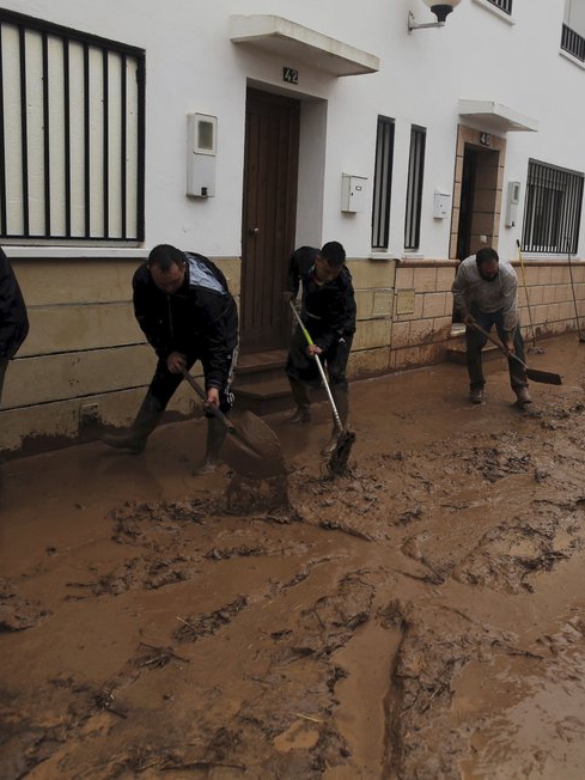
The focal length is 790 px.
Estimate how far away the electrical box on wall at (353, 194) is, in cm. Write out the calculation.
Edge pixels: (355, 174), (355, 214)
Real span ~ 36.8 cm
Span in the image = 214 - 174 = 40 px
Depth = focal length * real span / span in the image = 790 * 36.8 / 40 = 726.8 cm
